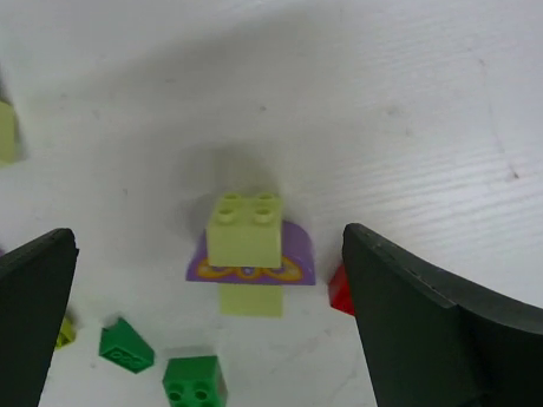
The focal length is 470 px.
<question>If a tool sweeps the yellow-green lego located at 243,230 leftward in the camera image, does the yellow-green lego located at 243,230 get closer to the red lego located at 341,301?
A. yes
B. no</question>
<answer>B</answer>
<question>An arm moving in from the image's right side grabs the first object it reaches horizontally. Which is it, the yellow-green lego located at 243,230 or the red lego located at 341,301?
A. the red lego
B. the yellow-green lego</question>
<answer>A</answer>
